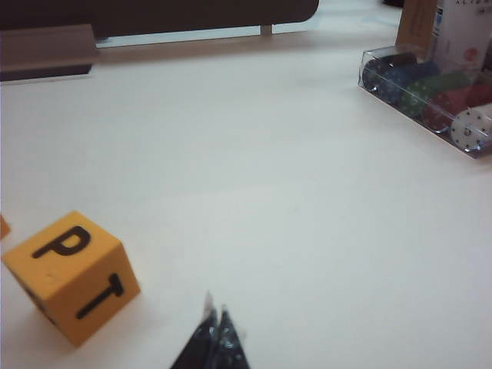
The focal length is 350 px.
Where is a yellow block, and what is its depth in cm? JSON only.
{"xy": [72, 268], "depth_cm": 19.8}
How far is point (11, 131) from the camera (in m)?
0.433
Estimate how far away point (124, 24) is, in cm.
64.8
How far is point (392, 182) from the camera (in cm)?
32.7
